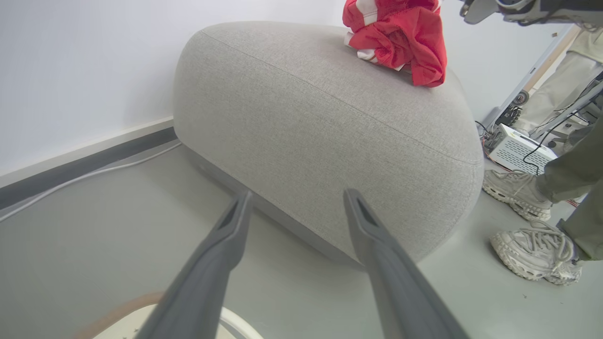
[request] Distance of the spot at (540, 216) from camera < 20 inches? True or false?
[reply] False
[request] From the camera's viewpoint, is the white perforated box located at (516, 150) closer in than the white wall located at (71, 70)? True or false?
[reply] False
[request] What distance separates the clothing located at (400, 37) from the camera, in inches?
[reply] ~13.4 inches
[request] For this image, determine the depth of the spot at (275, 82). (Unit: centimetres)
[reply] ~33.9 centimetres
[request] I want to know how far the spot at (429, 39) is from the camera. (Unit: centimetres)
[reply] ~34.5 centimetres
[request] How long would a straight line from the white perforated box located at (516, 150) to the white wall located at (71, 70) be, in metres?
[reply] ~1.683 metres
